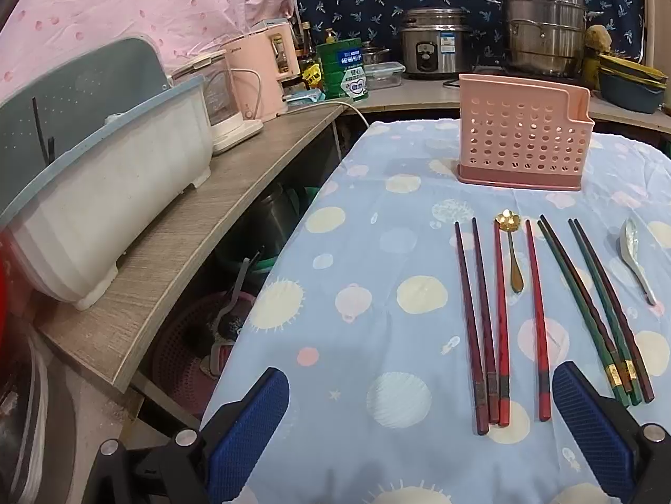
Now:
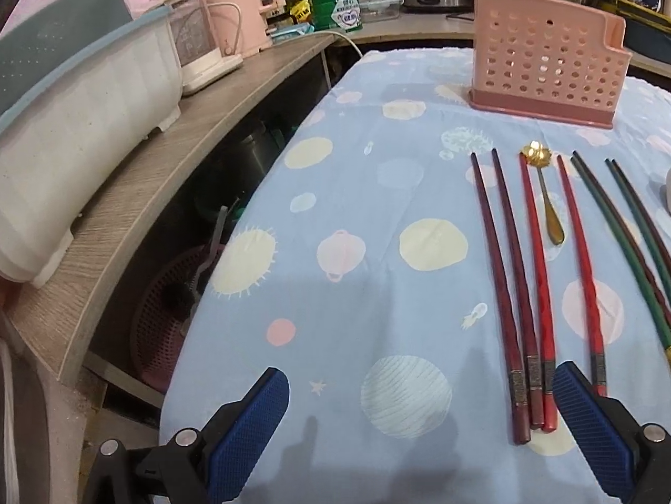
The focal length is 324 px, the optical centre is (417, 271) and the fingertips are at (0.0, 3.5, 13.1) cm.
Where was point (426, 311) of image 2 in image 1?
[415, 342]
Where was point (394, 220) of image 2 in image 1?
[393, 277]
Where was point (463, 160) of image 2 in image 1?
[448, 229]
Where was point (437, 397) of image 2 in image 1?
[421, 401]
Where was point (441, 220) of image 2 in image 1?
[429, 277]
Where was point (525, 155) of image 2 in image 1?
[498, 222]
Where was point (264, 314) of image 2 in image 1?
[295, 344]
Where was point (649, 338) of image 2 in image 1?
[591, 360]
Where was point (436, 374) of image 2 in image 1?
[421, 385]
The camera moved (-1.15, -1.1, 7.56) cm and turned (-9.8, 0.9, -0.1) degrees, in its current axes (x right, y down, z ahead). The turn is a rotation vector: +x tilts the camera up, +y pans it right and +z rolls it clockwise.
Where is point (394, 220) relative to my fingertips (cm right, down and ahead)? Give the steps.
Match in image 1: (393, 277)
Lens distortion: small
Corrected for the turn = (393, 277) rotated by (9.8, -0.9, 0.1) degrees = (388, 221)
Shift in x = 388 − 394 = -6 px, too small to triangulate
Estimated depth ≈ 23.5 cm
Right of the camera = (x − centre x) × depth ÷ focal length = (394 − 417) × 23.5 ÷ 324 = -1.7 cm
Down from the camera = (y − centre y) × depth ÷ focal length = (220 − 271) × 23.5 ÷ 324 = -3.7 cm
From the fingertips = (right, down, depth) − fingertips = (-1.7, -3.7, 23.5) − (0.0, 3.5, 13.1) = (-1.7, -7.2, 10.4) cm
Would closing now pinch that exact spot? no
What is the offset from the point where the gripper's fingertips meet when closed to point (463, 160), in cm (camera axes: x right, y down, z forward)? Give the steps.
Match in image 1: (448, 229)
Lens distortion: too large to triangulate
Estimated depth ≈ 27.5 cm
Right of the camera ≈ 4.0 cm
Down from the camera ≈ -9.8 cm
From the fingertips = (right, down, depth) − fingertips = (4.0, -9.8, 27.5) − (0.0, 3.5, 13.1) = (4.0, -13.3, 14.4) cm
Would closing now pinch that exact spot? no
